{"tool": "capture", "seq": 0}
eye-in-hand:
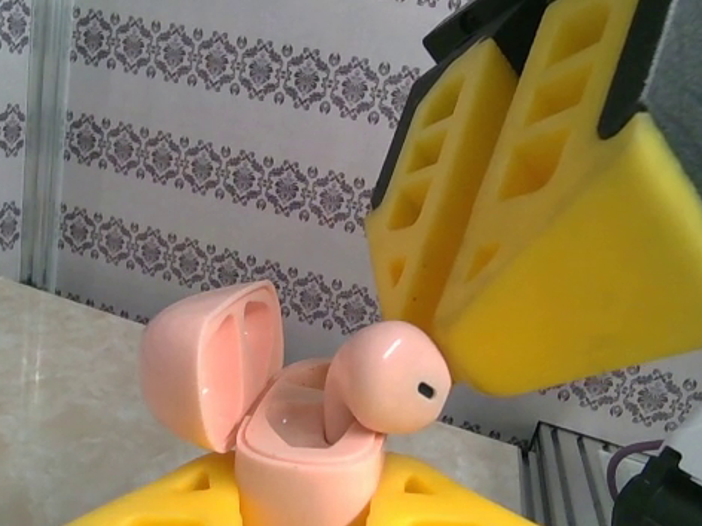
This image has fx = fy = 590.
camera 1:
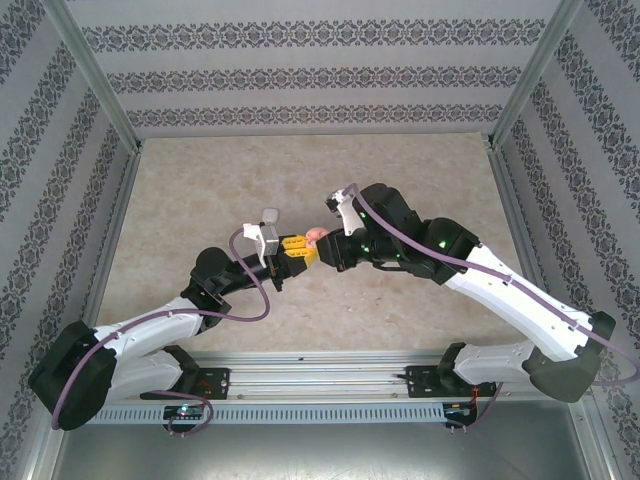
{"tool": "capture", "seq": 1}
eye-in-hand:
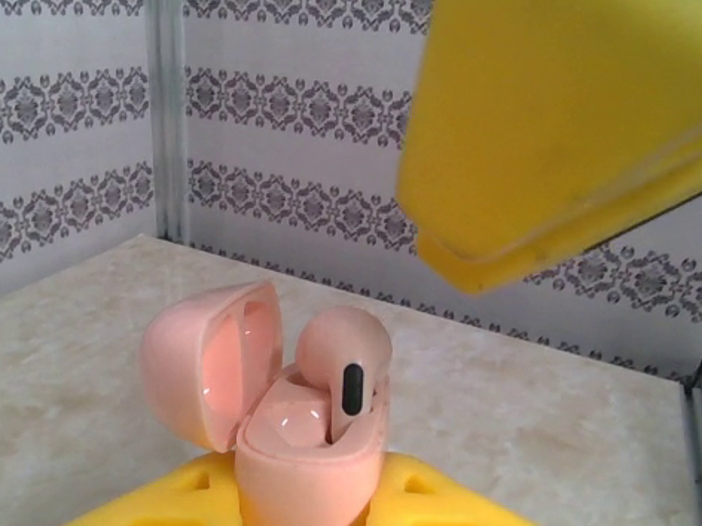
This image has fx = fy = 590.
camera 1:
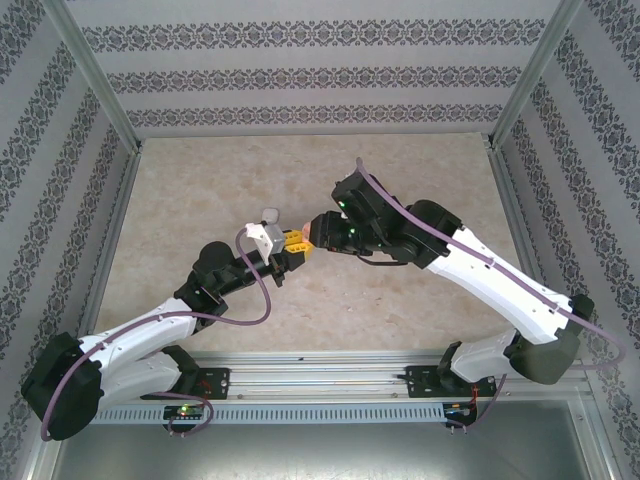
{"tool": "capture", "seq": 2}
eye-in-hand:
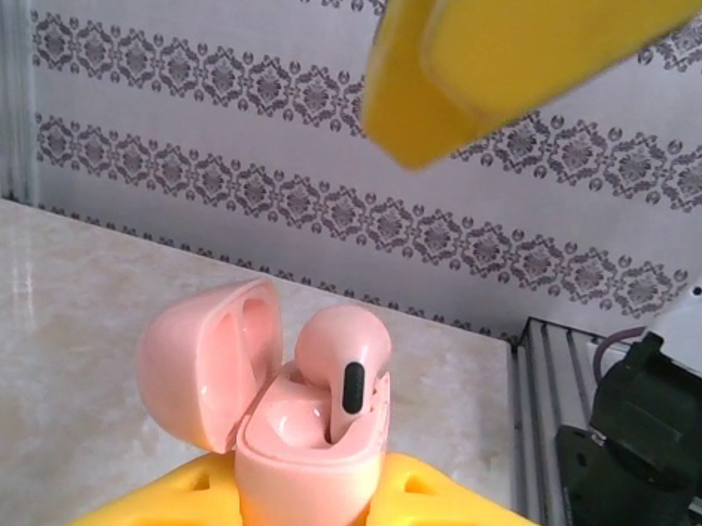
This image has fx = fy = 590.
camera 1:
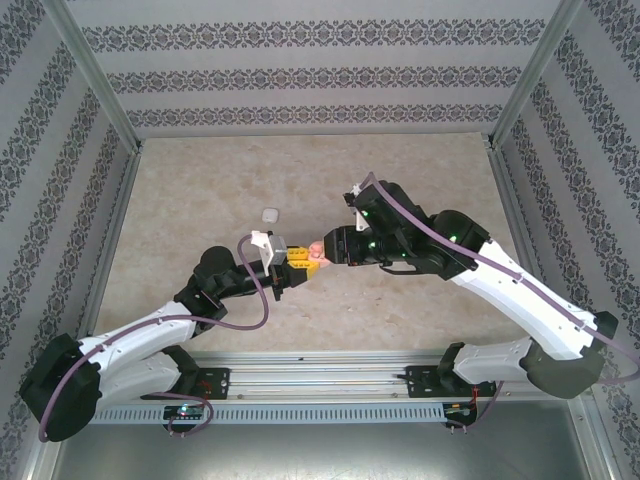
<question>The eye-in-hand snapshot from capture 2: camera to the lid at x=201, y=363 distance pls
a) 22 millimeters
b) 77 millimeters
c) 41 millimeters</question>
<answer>b) 77 millimeters</answer>
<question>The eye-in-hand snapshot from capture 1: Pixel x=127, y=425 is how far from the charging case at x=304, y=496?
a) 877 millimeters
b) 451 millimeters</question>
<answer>b) 451 millimeters</answer>
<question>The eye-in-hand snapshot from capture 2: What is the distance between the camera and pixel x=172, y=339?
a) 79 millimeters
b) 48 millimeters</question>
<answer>a) 79 millimeters</answer>
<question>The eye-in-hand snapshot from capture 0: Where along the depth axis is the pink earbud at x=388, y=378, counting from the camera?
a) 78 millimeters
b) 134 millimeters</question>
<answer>a) 78 millimeters</answer>
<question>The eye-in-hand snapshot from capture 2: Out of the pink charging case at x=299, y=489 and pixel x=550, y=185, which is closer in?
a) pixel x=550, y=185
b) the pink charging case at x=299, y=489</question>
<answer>b) the pink charging case at x=299, y=489</answer>
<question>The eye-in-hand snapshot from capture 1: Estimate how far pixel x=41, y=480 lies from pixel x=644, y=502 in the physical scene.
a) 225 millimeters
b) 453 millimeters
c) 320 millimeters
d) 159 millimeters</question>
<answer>b) 453 millimeters</answer>
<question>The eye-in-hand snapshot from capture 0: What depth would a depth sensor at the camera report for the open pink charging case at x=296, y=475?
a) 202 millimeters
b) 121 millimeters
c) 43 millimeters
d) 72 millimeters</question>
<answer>d) 72 millimeters</answer>
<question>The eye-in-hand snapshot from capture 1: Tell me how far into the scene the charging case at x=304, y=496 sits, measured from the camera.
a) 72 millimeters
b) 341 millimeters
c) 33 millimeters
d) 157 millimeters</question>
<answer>a) 72 millimeters</answer>
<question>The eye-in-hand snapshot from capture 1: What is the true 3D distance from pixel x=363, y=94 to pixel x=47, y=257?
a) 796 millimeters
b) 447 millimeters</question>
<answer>b) 447 millimeters</answer>
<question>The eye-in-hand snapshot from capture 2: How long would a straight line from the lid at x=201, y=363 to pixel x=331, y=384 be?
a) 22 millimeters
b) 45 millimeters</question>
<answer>a) 22 millimeters</answer>
